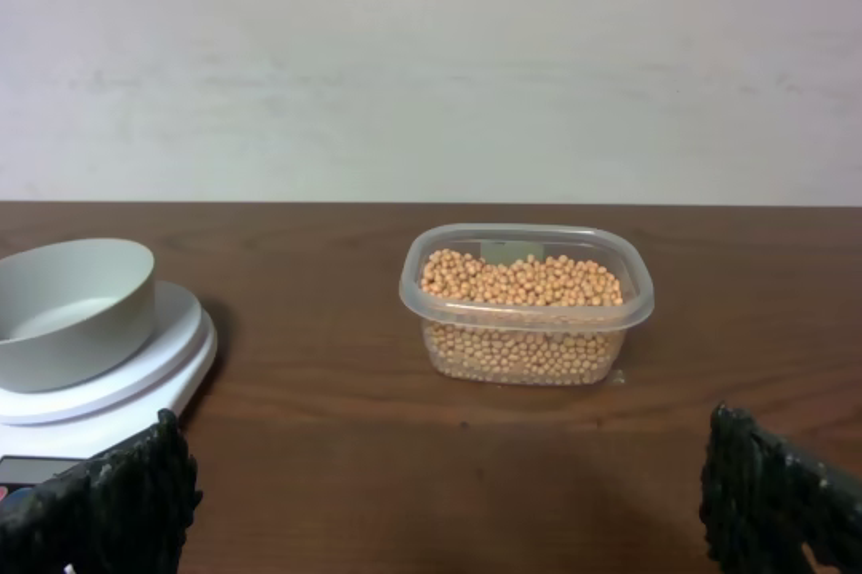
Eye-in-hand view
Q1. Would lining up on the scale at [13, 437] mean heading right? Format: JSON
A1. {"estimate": false}

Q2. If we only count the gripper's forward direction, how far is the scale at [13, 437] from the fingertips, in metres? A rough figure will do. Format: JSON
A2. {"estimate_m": 0.15}

